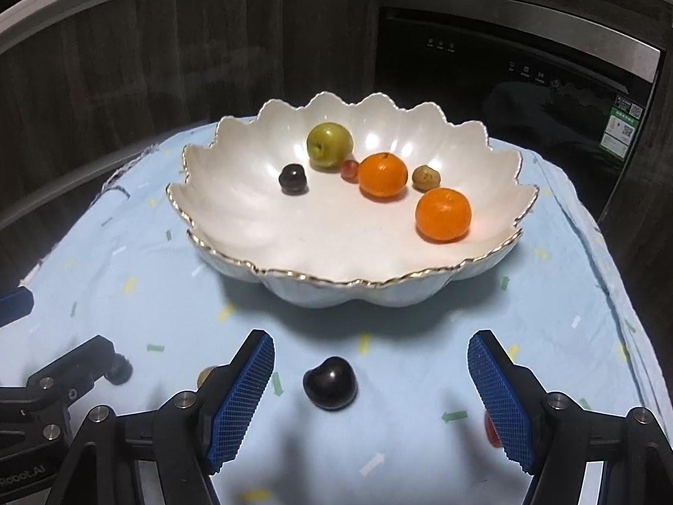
Would tapping the large orange at (444, 210) from the left move it closer to the middle of the image?
no
When pixel columns are numbered from the right, which object has the smaller column index, the green fruit at (329, 141) or the large orange at (444, 210)?
the large orange
Suppose a drawer is sized exactly for the green fruit at (329, 141). Could the dark fruit at (329, 385) go in it?
yes
If a depth image from this camera shows near things brighter, would the large orange at (444, 210) appear darker than the dark fruit at (329, 385)?
yes
